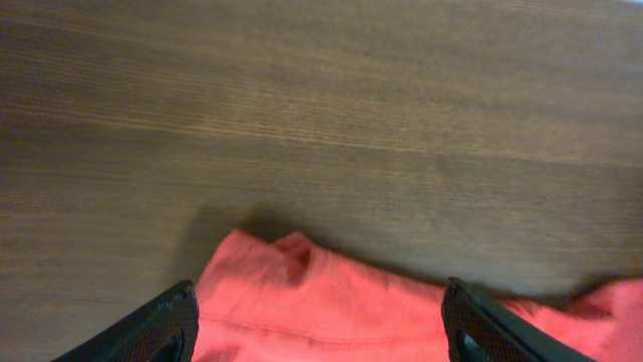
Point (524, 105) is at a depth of 24.0 centimeters.
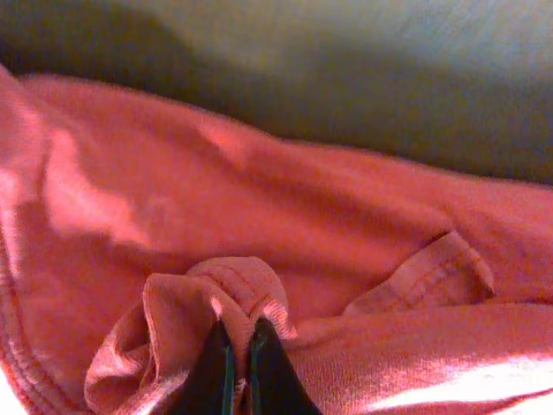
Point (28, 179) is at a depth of 12.7 centimeters.
